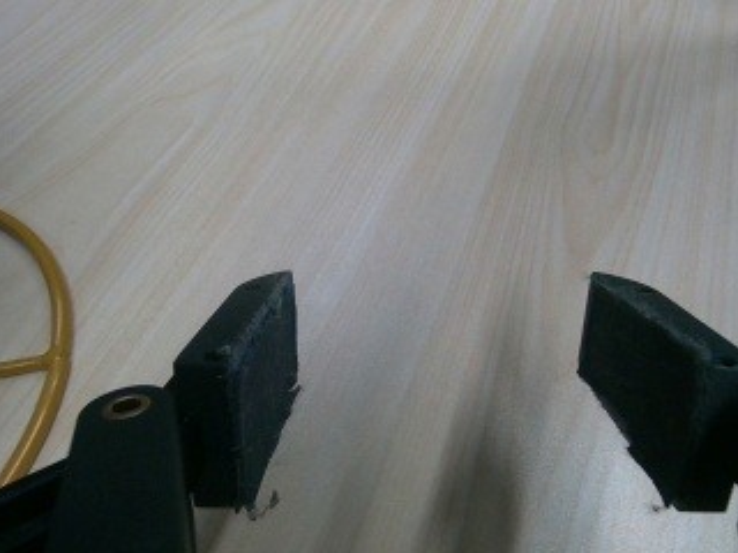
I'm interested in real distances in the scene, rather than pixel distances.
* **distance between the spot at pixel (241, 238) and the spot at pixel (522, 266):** 0.096 m
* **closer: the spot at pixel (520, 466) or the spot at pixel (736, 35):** the spot at pixel (520, 466)
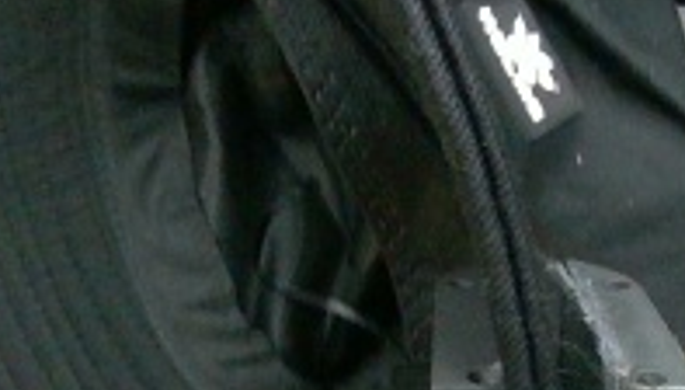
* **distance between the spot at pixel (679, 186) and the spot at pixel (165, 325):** 0.135 m
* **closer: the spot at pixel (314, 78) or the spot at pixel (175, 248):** the spot at pixel (314, 78)
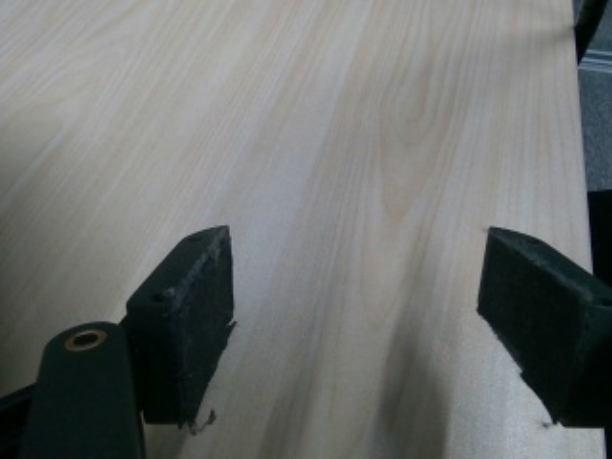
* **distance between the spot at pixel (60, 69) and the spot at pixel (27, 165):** 0.068 m
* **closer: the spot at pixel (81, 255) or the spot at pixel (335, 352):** the spot at pixel (335, 352)
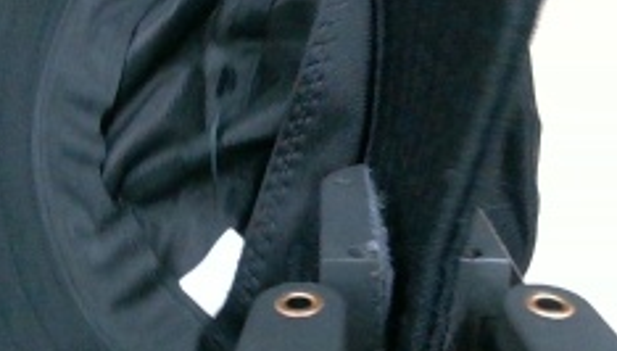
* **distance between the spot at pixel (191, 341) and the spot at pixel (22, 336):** 0.060 m
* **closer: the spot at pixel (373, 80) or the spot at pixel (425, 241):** the spot at pixel (425, 241)
